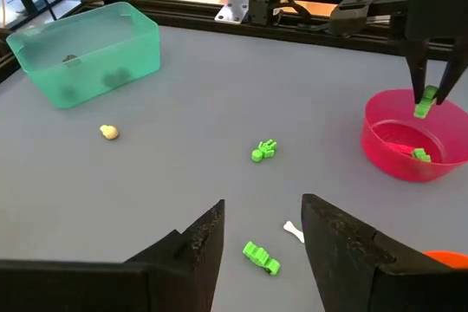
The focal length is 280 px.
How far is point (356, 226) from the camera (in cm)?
7.6
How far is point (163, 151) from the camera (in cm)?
34.2
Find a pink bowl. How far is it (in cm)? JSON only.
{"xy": [446, 133], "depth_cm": 32.7}
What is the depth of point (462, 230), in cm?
27.0
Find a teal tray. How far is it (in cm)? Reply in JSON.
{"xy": [90, 35], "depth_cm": 45.9}
